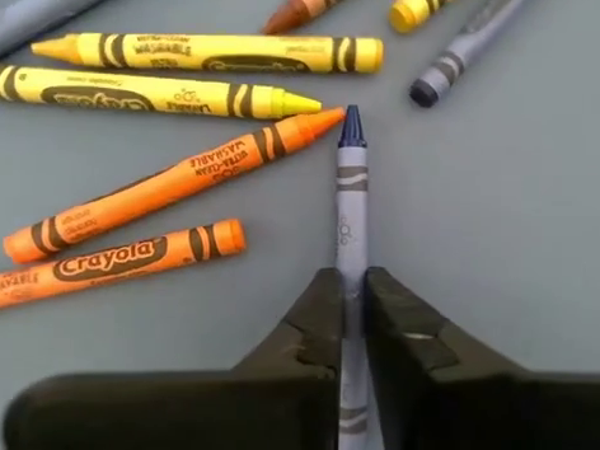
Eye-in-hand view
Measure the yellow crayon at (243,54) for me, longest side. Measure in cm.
9.2 cm, roughly.
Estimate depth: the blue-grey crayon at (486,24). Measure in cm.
It's roughly 11.1 cm from the lens.
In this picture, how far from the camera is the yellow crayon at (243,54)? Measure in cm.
Maybe 10.8 cm.
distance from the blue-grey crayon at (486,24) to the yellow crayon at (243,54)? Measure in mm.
Best guess: 66 mm.
